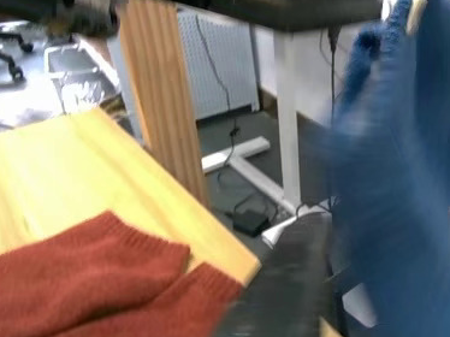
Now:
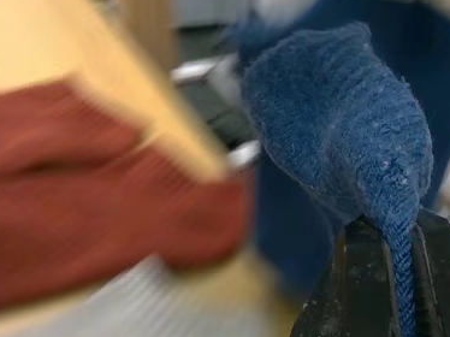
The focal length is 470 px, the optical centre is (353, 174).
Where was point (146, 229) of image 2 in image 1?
out of view
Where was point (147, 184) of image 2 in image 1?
[205, 306]
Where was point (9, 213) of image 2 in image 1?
out of view
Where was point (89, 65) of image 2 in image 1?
[127, 190]
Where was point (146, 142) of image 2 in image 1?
[194, 258]
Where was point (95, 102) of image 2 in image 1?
[140, 228]
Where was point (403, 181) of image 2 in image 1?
moved
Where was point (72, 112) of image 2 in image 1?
[120, 243]
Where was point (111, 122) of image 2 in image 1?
[158, 245]
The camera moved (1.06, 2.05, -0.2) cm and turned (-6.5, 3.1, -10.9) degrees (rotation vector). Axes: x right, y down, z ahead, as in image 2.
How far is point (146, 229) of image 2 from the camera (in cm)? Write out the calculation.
In image 1: out of view, so can't triangulate
Estimated depth: about 24.2 cm
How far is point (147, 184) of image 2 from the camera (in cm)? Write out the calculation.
In image 1: (205, 306)
Lens distortion: small
Without the rotation = (205, 306) rotated by (6.5, -3.1, 10.9) degrees = (163, 220)
Parallax in y = 220 - 184 = 36 px
Pixels from centre = 220 - 174 = 46 px
Depth = (focal length * move down - pixels from centre * move ahead) / parallax = (470 * 2.05 - 46 * (-0.2)) / 36 = (963.5 - (-9.2)) / 36 = 972.7 / 36 = 27.0 cm
